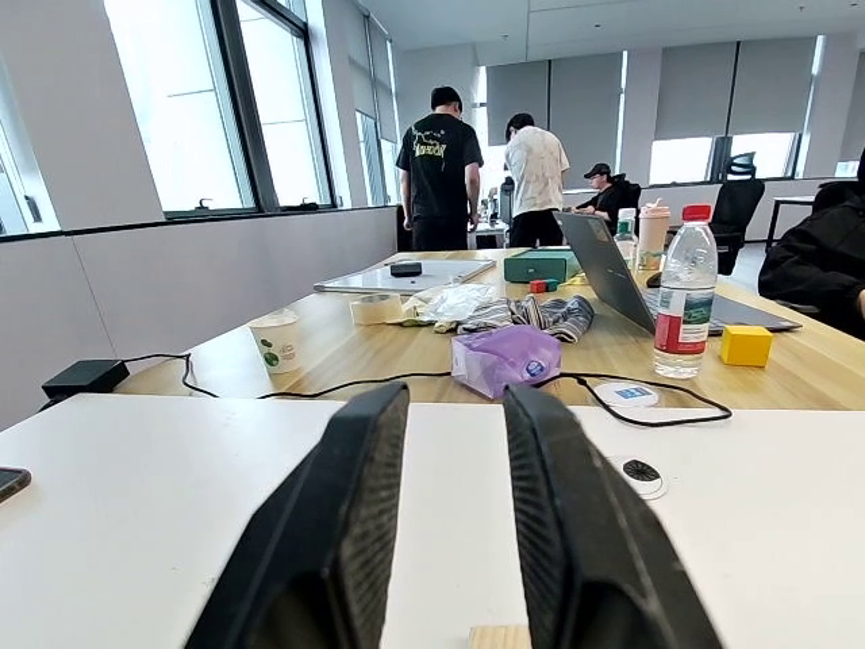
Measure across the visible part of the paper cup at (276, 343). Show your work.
Physical size ~ 6.0 cm
Edge pixels: (260, 350), (296, 335)
Size in the image = sqrt((296 - 260)**2 + (350 - 335)**2) = 39 px
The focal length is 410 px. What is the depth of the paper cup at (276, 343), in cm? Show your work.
Distance = focal length * physical size / size in the image = 410 * 6.0 / 39 = 63.1 cm
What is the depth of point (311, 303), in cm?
111.9
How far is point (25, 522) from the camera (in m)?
0.345
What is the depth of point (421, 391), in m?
0.573
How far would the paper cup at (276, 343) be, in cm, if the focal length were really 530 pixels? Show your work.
Distance = focal length * physical size / size in the image = 530 * 6.0 / 39 = 81.5 cm
